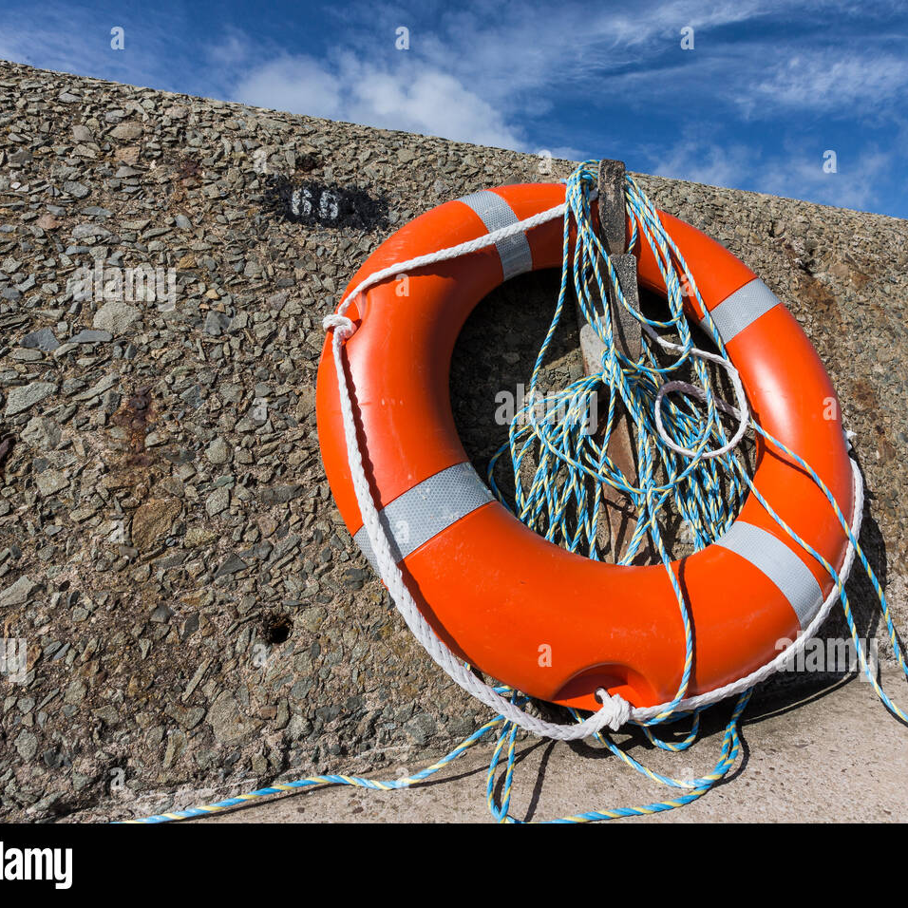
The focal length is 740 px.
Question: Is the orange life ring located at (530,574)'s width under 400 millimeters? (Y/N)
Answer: N.

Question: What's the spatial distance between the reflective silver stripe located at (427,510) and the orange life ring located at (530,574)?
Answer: Approximately 148 millimeters.

